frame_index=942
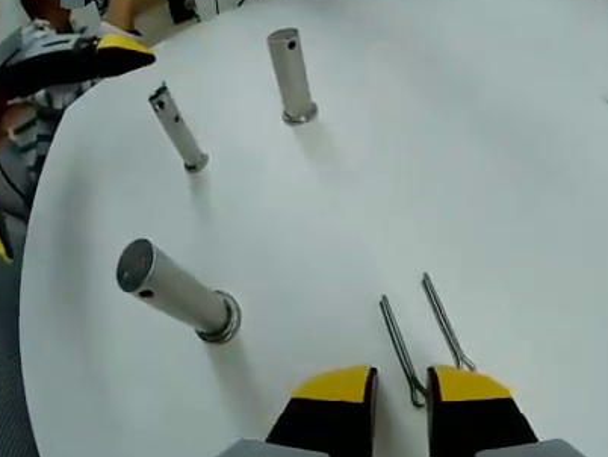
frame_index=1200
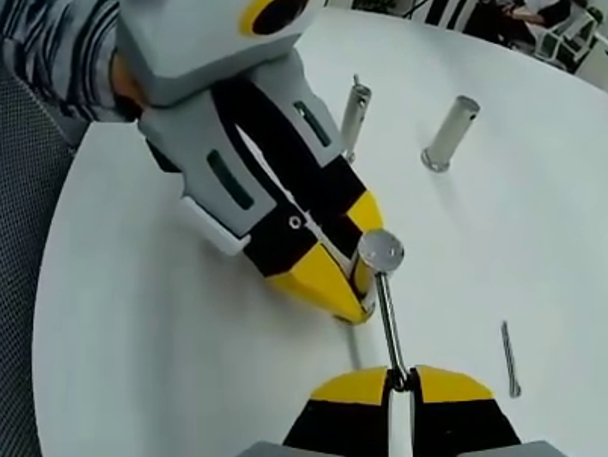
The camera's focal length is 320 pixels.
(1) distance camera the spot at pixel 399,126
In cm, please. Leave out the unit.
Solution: 27
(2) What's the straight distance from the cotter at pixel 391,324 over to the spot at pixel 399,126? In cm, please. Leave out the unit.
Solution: 21
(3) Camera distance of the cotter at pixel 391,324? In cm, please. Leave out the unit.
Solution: 12
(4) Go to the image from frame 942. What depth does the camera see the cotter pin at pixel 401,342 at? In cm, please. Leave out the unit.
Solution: 13
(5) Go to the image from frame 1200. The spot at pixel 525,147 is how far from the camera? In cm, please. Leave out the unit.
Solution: 29
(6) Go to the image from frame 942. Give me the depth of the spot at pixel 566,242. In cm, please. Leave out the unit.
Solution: 13
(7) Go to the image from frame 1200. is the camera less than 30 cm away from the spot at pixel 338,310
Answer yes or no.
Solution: yes
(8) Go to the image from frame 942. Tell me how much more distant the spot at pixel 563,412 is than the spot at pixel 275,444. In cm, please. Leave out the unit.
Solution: 2
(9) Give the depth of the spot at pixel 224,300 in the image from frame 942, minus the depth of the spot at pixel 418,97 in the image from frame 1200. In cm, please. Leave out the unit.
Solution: -15
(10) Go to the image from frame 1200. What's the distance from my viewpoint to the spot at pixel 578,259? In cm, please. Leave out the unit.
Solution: 21
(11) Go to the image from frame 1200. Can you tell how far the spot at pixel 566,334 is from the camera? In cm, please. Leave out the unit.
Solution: 17
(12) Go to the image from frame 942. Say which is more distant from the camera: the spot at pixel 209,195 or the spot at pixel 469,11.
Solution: spot at pixel 469,11
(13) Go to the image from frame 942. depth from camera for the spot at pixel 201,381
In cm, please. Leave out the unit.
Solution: 14
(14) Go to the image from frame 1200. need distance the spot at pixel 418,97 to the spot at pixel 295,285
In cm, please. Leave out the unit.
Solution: 26
